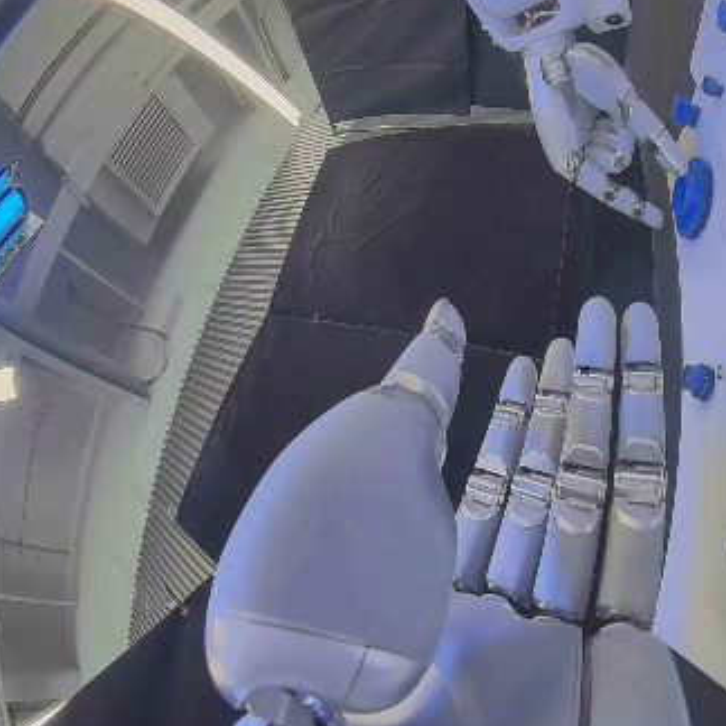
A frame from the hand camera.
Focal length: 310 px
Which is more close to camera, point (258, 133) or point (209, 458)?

Point (209, 458).

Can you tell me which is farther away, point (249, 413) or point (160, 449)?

Point (160, 449).

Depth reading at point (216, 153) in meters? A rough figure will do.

1.8 m.

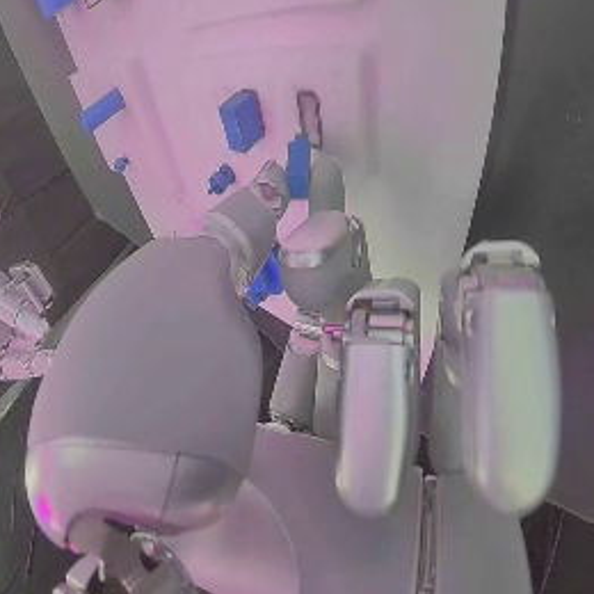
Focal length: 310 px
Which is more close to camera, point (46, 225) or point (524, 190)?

Point (524, 190).

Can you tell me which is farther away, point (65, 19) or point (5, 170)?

Point (5, 170).

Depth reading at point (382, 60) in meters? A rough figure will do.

0.1 m.

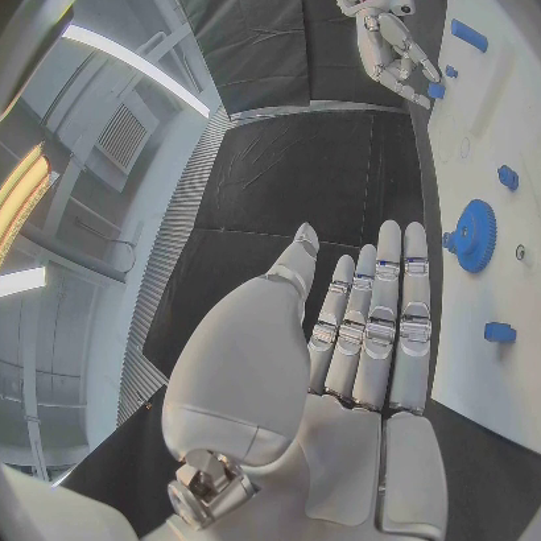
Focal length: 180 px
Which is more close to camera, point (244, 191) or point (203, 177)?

Point (244, 191).

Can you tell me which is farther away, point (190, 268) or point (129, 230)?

Point (129, 230).

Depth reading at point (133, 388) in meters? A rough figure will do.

1.0 m.

